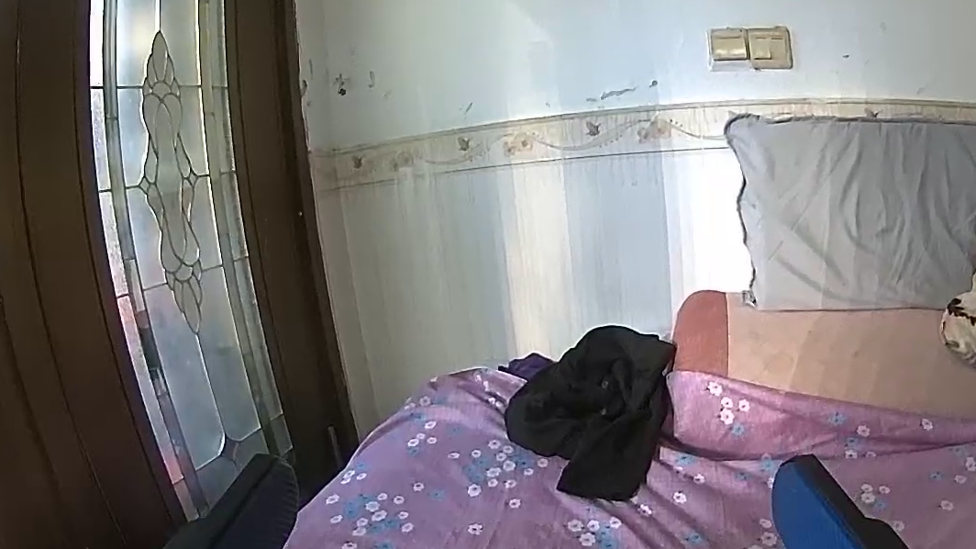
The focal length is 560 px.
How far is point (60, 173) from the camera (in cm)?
66.0
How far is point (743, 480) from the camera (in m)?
0.78
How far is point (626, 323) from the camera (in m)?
1.24
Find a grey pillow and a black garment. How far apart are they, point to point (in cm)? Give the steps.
Grey pillow: pixel (866, 214), depth ≈ 91.8 cm
Black garment: pixel (596, 408), depth ≈ 95.6 cm
Difference in the image plane ≈ 62.4 cm
Depth difference = 95.6 - 91.8 = 3.8 cm
Distance = sqrt(difference in the image plane^2 + depth difference^2) = sqrt(62.4^2 + 3.8^2) = 62.5 cm
